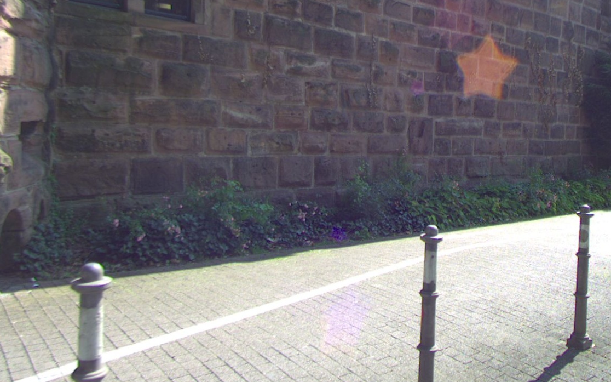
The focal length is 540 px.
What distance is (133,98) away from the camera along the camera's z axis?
6924mm

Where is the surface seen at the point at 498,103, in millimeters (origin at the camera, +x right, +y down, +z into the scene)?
(4081, -1776, 11010)

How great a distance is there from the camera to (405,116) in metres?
9.52

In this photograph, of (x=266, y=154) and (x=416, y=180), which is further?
(x=416, y=180)

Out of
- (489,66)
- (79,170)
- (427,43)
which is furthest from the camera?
(489,66)

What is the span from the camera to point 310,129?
843cm

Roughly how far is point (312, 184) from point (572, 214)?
4818 mm

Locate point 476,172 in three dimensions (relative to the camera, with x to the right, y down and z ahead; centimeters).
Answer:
(346, -35, 1066)

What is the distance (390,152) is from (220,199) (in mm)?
3726

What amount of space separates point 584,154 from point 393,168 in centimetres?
689

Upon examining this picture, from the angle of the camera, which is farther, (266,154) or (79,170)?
(266,154)

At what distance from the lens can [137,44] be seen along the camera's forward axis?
22.7 feet

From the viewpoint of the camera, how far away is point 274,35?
7.92m

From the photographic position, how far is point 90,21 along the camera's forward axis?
656 centimetres

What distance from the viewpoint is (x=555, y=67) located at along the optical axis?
478 inches

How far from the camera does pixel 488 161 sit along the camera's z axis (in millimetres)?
10899

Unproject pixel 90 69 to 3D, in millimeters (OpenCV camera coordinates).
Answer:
(-2466, -1356, 6598)

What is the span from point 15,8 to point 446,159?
7.50 meters

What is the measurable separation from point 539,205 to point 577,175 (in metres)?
4.54

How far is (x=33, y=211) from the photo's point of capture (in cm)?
555

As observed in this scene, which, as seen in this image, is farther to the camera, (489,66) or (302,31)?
(489,66)

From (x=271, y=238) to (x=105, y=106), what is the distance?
8.10ft

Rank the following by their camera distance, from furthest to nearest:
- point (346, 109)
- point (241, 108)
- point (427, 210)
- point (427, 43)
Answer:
point (427, 43)
point (346, 109)
point (427, 210)
point (241, 108)
